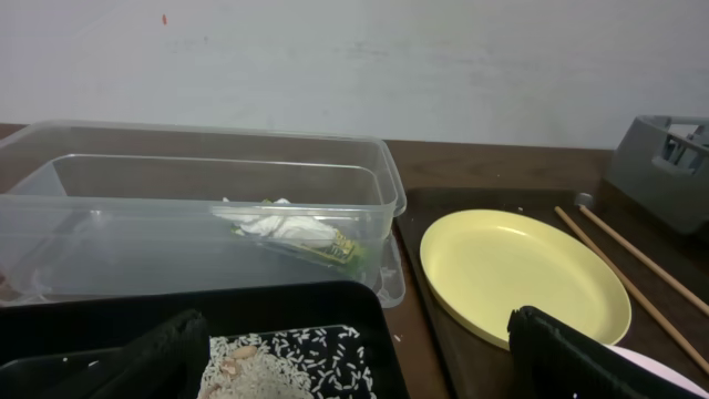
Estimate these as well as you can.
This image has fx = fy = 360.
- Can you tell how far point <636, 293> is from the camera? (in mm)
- It's about 340 millimetres away.
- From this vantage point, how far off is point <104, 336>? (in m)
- It's about 0.244 metres away.
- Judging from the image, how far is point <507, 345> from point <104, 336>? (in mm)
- Close to 290 millimetres.
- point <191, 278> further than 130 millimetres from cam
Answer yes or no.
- Yes.
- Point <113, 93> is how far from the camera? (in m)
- Maybe 0.529 metres.
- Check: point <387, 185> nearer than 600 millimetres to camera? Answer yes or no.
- Yes.
